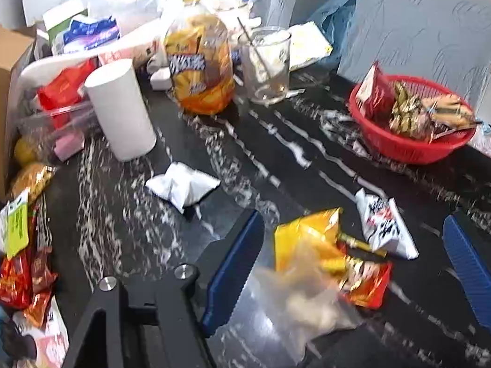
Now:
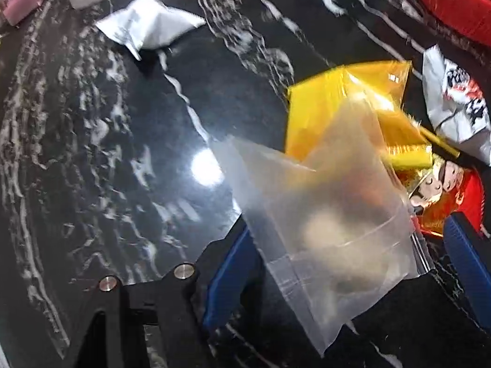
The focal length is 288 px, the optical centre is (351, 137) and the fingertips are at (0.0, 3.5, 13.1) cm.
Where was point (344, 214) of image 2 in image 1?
[305, 295]
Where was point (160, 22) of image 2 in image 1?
[191, 187]
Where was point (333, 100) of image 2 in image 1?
[294, 239]
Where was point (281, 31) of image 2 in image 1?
[269, 187]
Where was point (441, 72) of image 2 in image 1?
[364, 206]
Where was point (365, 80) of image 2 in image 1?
[311, 226]
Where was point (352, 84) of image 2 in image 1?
[303, 230]
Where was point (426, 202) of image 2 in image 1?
[351, 287]
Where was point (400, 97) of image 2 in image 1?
[330, 232]
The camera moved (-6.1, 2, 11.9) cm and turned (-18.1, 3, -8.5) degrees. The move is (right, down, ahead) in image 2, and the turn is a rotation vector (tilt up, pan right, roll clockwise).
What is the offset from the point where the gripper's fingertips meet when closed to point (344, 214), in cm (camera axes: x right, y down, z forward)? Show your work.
Match in image 1: (305, 295)
Lens distortion: too large to triangulate
Depth: about 11.3 cm
Right of the camera = (x - centre x) * depth / focal length = (344 - 351) * 11.3 / 288 = -0.3 cm
Down from the camera = (y - centre y) * depth / focal length = (214 - 137) * 11.3 / 288 = 3.0 cm
Offset = (right, down, depth) - fingertips = (-0.3, 3.0, 11.3) - (0.0, 3.5, 13.1) = (-0.3, -0.5, -1.8) cm
Between the fingers? yes
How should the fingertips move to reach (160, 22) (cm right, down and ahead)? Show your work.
Match in image 1: (191, 187)
Lens distortion: too large to triangulate
Depth: about 15.8 cm
Right of the camera: about -13.5 cm
Down from the camera: about -8.1 cm
Offset = (right, down, depth) - fingertips = (-13.5, -8.1, 15.8) - (0.0, 3.5, 13.1) = (-13.5, -11.6, 2.7) cm
Between the fingers? no
